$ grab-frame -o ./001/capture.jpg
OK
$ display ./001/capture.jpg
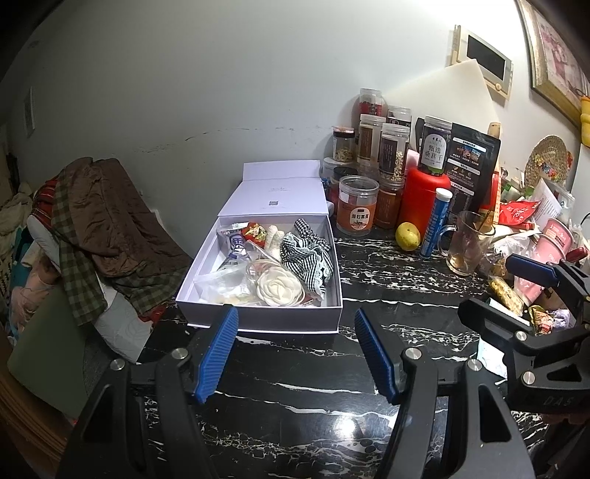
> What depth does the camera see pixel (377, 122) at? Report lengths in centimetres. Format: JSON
{"answer_cm": 41.1}
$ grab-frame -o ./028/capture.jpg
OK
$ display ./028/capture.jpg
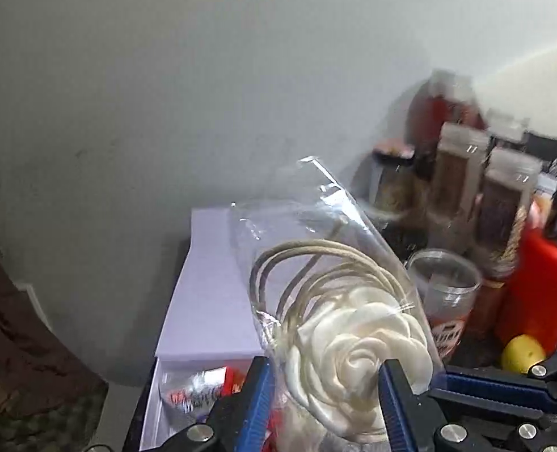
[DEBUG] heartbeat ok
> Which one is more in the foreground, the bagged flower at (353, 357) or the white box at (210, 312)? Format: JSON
{"answer": "bagged flower"}
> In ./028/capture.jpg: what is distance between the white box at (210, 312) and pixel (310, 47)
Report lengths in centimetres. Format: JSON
{"answer_cm": 36.1}
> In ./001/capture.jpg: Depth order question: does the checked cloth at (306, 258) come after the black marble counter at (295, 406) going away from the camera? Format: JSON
{"answer": true}
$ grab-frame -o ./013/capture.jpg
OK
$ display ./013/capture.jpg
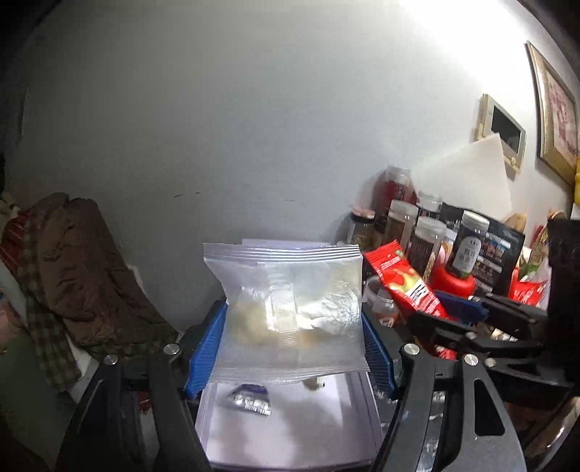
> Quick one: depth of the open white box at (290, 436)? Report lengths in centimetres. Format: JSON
{"answer_cm": 21.9}
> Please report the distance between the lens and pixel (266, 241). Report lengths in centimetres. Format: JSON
{"answer_cm": 55.9}
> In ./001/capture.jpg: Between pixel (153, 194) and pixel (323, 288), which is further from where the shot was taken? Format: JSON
{"answer": "pixel (153, 194)"}
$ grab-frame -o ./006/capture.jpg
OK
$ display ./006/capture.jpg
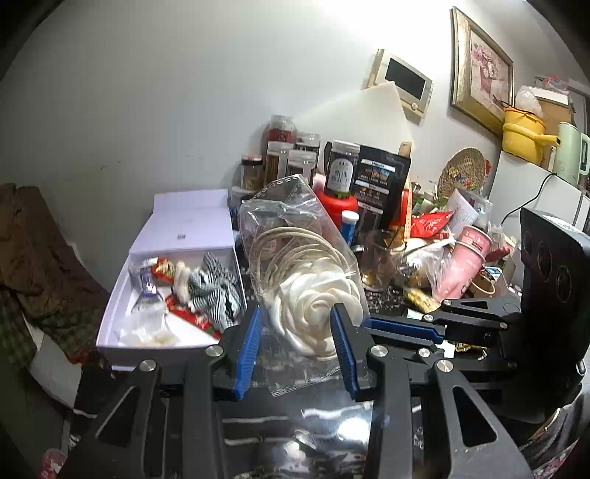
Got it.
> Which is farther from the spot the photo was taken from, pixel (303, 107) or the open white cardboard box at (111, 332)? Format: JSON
{"answer": "pixel (303, 107)"}
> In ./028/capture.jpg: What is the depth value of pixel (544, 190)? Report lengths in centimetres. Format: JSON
{"answer_cm": 37.3}
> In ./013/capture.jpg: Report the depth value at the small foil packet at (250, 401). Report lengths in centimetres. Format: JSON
{"answer_cm": 24.7}
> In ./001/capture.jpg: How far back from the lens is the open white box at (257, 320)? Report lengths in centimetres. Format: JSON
{"answer_cm": 28.6}
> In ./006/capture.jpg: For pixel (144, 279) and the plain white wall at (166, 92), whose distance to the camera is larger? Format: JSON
{"answer": "plain white wall at (166, 92)"}
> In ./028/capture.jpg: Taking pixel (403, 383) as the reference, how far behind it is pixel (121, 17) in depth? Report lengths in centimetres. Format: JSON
{"answer_cm": 32.4}
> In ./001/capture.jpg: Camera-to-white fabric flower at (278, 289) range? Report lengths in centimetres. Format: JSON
{"answer_cm": 32.0}
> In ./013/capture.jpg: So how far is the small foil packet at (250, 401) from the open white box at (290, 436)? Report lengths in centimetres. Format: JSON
{"answer_cm": 7.6}
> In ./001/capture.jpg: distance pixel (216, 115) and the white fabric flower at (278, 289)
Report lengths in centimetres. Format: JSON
{"answer_cm": 56.5}
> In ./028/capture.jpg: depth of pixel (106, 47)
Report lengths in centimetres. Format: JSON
{"answer_cm": 43.7}
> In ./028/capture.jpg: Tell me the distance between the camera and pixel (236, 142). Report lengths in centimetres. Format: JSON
{"answer_cm": 49.6}
